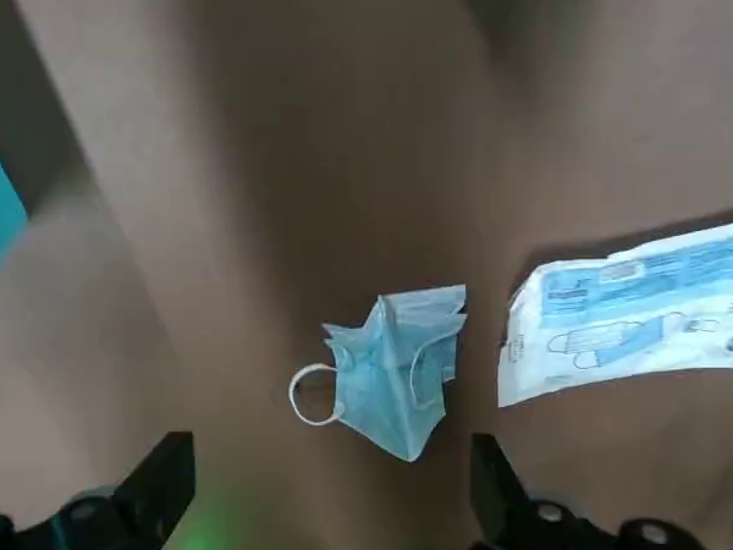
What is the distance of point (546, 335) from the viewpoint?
385 millimetres

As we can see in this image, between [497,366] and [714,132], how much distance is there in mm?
229

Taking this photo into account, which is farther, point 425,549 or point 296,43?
point 425,549

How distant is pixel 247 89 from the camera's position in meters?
0.26

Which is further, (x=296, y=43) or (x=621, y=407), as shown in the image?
(x=621, y=407)

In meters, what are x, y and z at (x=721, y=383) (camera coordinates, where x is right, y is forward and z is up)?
(0.355, 0.472, -0.108)

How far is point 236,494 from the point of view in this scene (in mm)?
418

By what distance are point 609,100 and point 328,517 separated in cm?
42.8

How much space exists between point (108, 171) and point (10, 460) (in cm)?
25.1

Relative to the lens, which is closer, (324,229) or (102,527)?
(102,527)

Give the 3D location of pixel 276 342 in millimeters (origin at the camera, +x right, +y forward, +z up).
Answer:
(-66, 347, -50)

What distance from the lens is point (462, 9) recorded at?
0.26 meters

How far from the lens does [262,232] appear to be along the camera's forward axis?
303 mm

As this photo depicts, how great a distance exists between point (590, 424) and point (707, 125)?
11.29 inches

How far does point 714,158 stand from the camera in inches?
13.42

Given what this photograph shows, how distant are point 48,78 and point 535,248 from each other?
0.32 meters

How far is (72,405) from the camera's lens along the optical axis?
0.34 meters

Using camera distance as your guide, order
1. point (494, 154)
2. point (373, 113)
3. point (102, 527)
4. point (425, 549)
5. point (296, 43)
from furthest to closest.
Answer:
point (425, 549), point (494, 154), point (373, 113), point (296, 43), point (102, 527)

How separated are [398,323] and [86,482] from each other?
0.944ft

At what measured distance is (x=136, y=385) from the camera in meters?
0.34

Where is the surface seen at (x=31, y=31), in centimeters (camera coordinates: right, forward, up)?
(-16.3, 22.9, 11.8)

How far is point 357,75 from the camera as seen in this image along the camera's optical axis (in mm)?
268

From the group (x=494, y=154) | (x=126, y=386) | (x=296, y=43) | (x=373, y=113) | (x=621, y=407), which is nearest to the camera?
(x=296, y=43)
